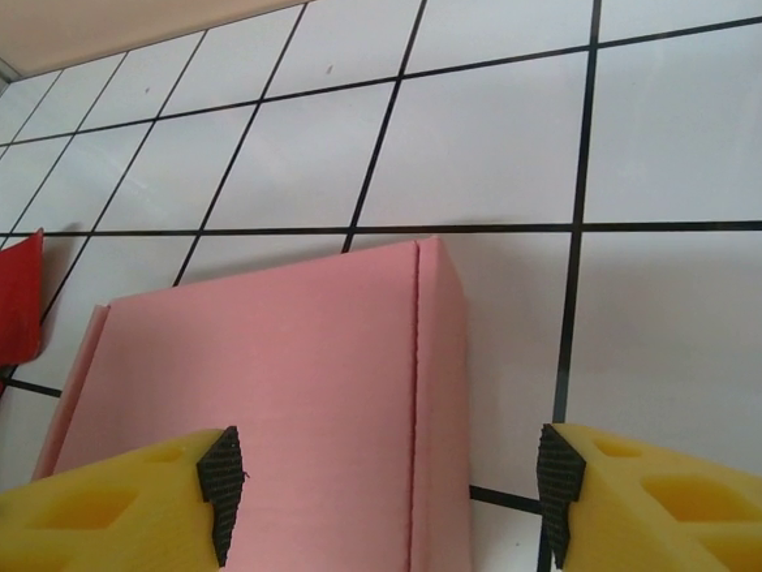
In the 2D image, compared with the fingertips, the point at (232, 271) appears higher.
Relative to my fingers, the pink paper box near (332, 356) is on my left.
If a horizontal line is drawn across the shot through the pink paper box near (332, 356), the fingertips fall below it.
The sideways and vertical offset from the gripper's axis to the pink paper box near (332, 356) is 17mm left and 27mm down.
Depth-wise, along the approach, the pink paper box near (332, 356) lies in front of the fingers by 66mm.
